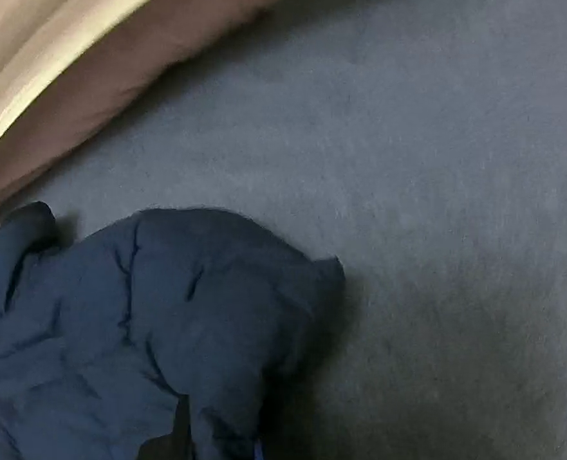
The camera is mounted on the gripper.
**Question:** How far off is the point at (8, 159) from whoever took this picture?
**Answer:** Approximately 31.9 cm.

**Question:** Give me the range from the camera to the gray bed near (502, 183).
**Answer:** Approximately 16.5 cm.

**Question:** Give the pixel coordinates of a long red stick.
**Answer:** I can't spot any long red stick.

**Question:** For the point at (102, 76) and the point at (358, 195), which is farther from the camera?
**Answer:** The point at (102, 76).

